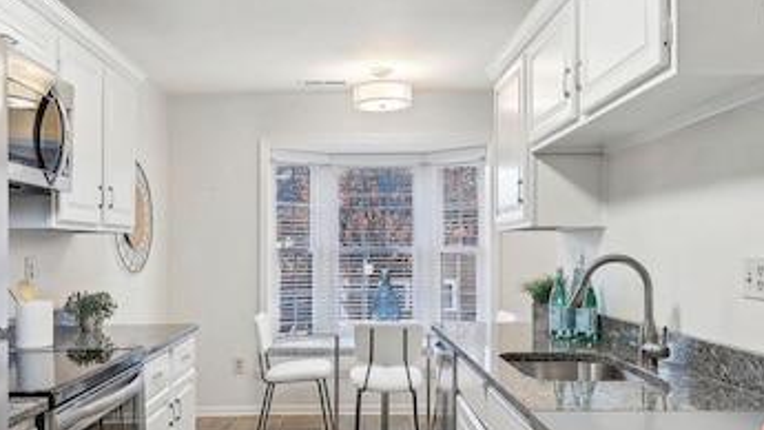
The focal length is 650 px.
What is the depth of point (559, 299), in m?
2.834
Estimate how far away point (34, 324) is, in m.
2.529
